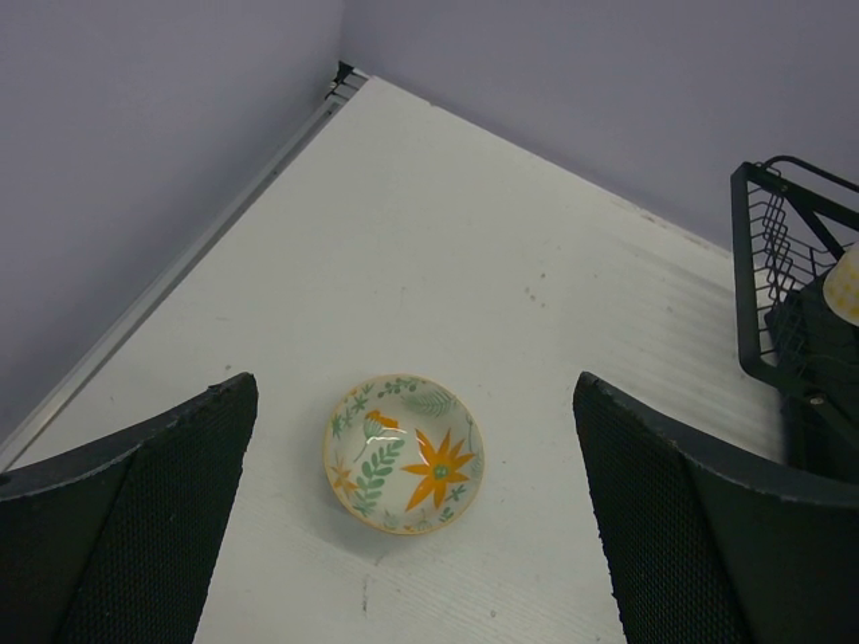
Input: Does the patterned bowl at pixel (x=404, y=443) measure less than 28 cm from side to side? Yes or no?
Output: Yes.
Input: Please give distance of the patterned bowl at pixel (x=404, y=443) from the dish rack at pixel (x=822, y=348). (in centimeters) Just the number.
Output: 46.0
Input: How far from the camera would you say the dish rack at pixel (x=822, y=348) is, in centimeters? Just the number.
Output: 55.3
